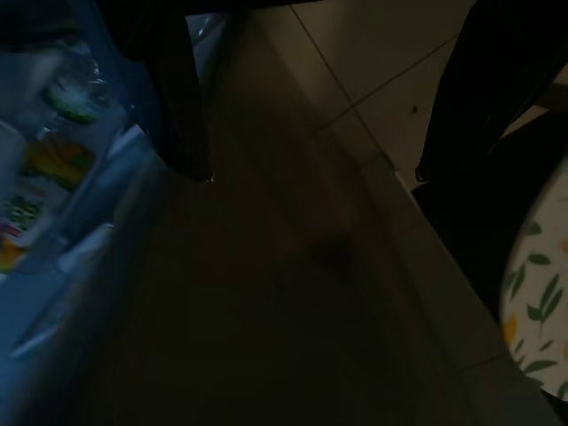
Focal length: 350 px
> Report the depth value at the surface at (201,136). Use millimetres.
The surface at (201,136) sits about 95 mm away.
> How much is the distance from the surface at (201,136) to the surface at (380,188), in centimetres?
Roughly 72.9 cm.
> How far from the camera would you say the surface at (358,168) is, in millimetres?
Close to 804 mm.
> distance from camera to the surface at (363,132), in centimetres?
I'd say 88.6 cm.
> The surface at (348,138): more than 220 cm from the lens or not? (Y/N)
N.
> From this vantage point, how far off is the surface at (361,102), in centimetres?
The camera is 85.2 cm from the surface at (361,102).
